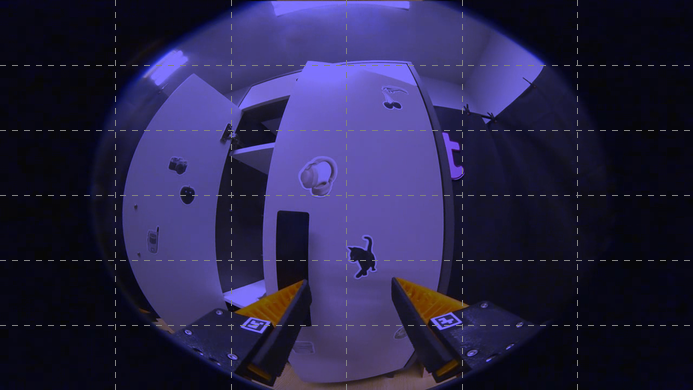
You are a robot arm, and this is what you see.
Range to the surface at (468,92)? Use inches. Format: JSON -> {"result_in": 47.8}
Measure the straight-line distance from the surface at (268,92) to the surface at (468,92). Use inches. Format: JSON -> {"result_in": 81.8}
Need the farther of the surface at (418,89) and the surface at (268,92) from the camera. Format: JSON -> {"result": "surface at (268,92)"}
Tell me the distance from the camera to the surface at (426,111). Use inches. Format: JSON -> {"result_in": 10.6}
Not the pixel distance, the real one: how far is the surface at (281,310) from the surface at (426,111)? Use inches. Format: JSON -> {"result_in": 15.3}
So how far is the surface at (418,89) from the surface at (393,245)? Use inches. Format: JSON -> {"result_in": 14.8}
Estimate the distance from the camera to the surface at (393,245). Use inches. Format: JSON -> {"result_in": 9.0}
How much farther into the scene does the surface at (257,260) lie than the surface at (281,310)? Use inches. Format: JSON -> {"result_in": 16.1}
